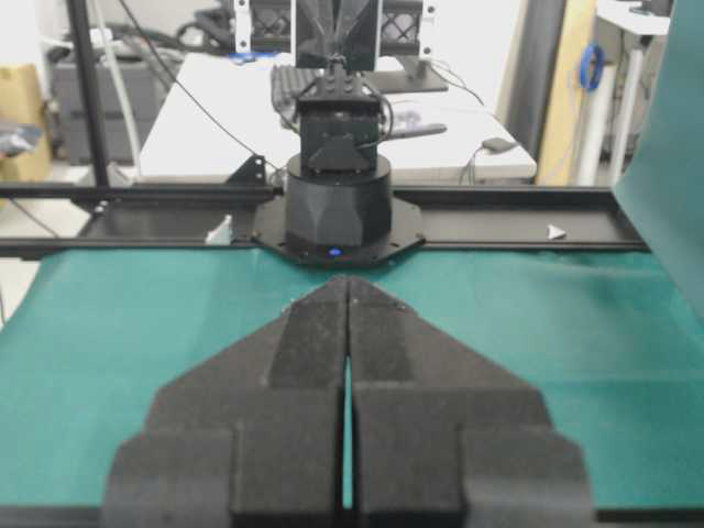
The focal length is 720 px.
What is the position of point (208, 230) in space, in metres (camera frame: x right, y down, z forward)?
(-0.168, -0.054, 0.864)

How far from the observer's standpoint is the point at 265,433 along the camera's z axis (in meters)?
0.083

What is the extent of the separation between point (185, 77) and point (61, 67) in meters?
1.770

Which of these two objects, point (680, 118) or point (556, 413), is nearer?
point (556, 413)

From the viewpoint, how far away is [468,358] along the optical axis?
4.20 inches

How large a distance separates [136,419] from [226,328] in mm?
139

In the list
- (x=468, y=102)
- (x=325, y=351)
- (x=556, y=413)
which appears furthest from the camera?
(x=468, y=102)

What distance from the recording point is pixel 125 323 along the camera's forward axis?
0.682m

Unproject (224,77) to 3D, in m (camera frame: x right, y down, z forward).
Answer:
(-0.293, -0.471, 1.707)

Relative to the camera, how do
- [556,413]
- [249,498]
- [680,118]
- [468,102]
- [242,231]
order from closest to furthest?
[249,498]
[556,413]
[680,118]
[242,231]
[468,102]

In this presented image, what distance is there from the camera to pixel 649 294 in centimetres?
74.3

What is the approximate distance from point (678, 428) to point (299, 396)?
55.4 cm

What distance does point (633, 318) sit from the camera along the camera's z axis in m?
0.703

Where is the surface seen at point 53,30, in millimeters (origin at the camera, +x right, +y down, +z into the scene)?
(-1450, -1205, 3518)

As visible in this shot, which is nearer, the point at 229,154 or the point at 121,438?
the point at 121,438

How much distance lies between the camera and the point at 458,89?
5.472 feet

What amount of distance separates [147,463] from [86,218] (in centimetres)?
95.0

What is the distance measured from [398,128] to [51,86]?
8.739 ft

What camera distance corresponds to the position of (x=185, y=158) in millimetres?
1213

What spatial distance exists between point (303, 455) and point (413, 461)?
13 mm

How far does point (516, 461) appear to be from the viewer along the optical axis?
80 millimetres

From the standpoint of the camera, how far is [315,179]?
30.73 inches

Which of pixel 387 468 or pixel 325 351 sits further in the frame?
pixel 325 351
